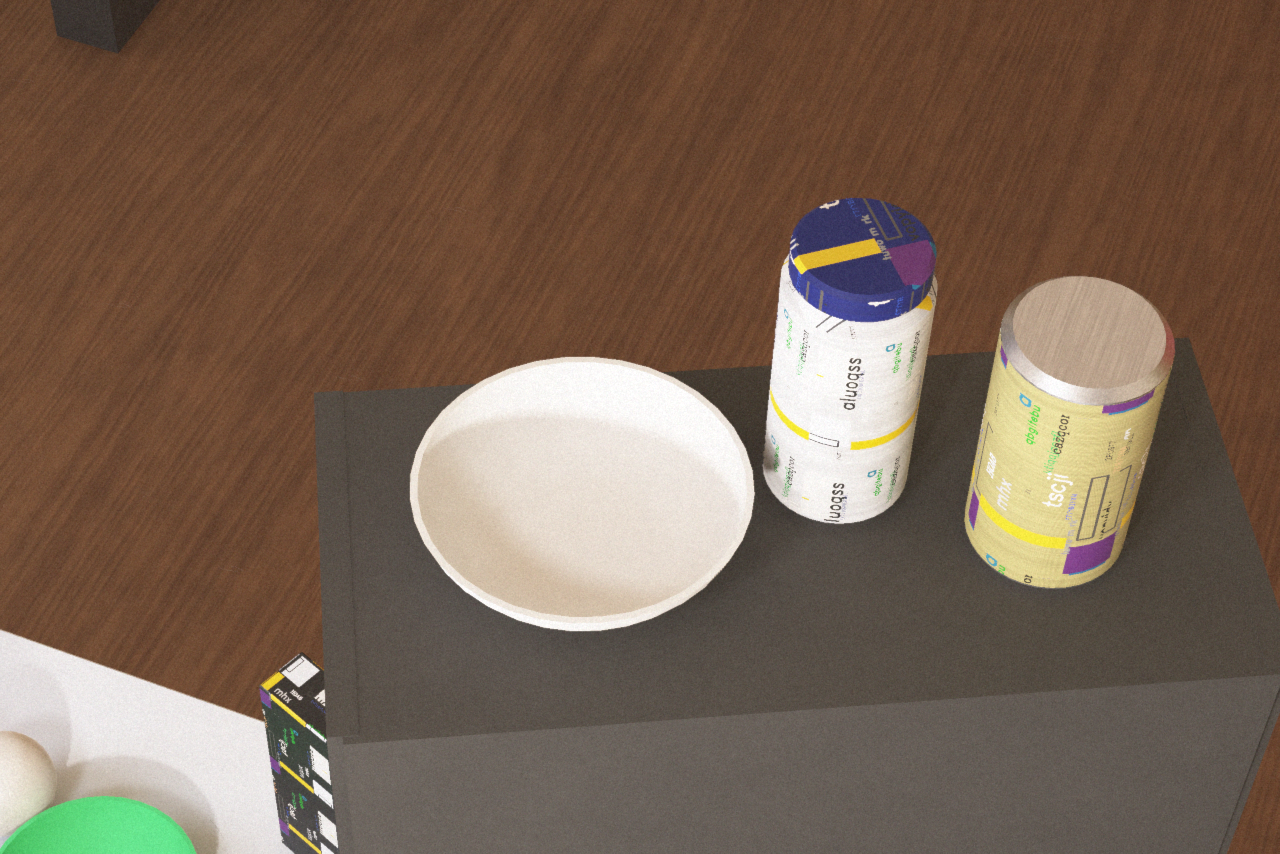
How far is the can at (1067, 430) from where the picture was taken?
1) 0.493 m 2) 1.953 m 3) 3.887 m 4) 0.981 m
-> 4)
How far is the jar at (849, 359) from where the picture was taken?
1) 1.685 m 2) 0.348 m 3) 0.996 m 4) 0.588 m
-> 3)
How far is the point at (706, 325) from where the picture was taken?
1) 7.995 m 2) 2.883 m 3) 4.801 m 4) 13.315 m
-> 2)
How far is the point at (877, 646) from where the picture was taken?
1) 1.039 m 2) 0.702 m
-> 1)
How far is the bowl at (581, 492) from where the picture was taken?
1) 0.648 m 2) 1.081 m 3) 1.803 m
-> 2)
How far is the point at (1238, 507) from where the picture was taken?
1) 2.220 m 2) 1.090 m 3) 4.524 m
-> 2)
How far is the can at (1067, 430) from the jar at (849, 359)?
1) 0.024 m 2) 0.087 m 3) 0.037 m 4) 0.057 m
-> 2)
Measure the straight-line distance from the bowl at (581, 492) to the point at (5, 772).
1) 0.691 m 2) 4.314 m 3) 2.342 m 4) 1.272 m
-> 1)
